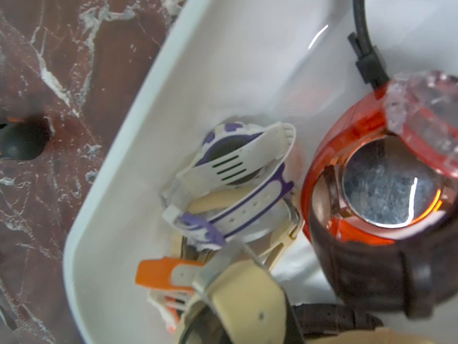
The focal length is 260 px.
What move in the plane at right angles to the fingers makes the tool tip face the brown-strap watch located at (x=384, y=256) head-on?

right by 2.9 cm, then up by 4.0 cm

